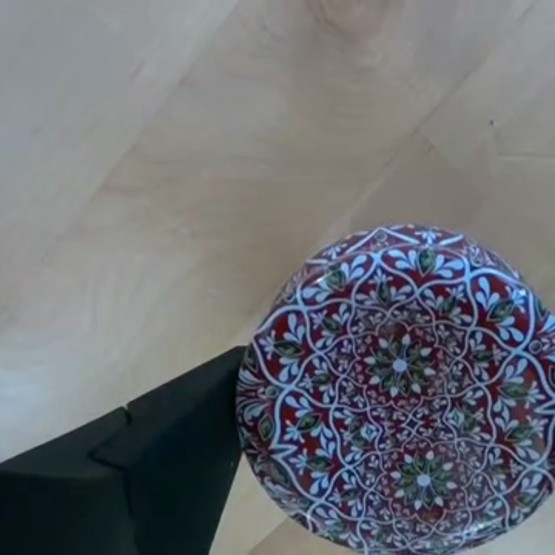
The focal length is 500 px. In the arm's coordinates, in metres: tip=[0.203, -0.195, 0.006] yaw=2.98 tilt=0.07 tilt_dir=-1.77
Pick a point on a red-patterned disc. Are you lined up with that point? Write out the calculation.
Red-patterned disc: pixel (409, 386)
Going straight down, the gripper lands at: (400, 369)
Gap right in the image: about -0.001 m
Gap up in the image: about 0.007 m, ignoring height (the point only appears below the landing spot because of the viewpoint)
Image right, in the arm's axes = (cos(yaw), sin(yaw)) = (cos(2.98), sin(2.98)) = (-0.987, 0.161)
Image up, in the arm's axes = (-sin(yaw), cos(yaw)) = (-0.161, -0.987)
Move = gap right * image right + gap up * image up = -0.001 * (-0.987, 0.161) + 0.007 * (-0.161, -0.987) = (0.000, -0.007) m
Goal = tip + move = (0.203, -0.195) + (0.000, -0.007) = (0.203, -0.202) m
Distance to move = sqrt(0.000^2 + (-0.007)^2) = 0.007 m
Lined up (within 0.02 m)? 0.007 < 0.02, so yes
